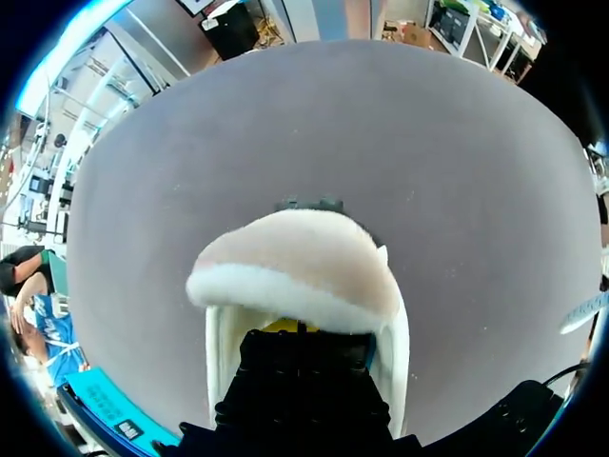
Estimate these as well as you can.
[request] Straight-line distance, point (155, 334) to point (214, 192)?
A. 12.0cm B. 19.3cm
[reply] B
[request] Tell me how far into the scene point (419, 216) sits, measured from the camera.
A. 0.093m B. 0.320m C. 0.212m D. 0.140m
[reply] D
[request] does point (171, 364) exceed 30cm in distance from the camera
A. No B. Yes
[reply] A
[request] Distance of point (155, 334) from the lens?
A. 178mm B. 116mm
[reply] A
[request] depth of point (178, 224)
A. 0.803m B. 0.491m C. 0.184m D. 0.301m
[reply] C
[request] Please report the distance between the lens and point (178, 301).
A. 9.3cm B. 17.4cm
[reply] B
